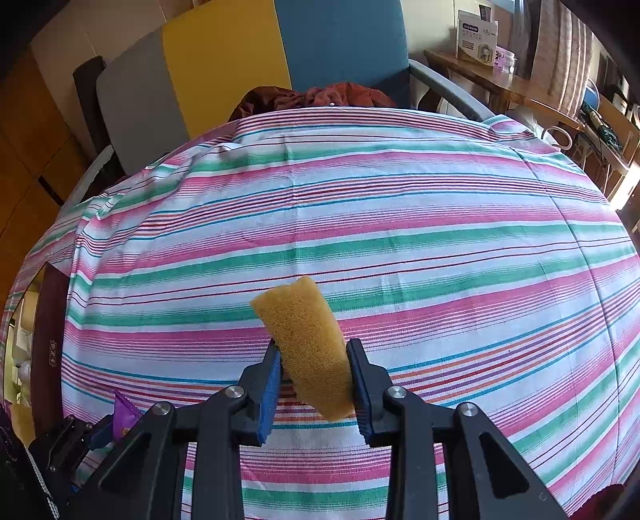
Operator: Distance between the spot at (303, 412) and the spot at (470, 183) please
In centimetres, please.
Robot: They're about 26.7 cm apart.
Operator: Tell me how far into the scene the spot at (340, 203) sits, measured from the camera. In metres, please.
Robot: Approximately 0.217 m.
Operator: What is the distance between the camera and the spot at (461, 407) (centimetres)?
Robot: Somewhere near 6.6 cm.
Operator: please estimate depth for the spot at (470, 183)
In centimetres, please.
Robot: About 21.2 cm from the camera.
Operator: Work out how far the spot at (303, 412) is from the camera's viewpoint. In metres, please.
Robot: Somewhere near 0.138 m.
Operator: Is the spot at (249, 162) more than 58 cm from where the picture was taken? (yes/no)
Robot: No
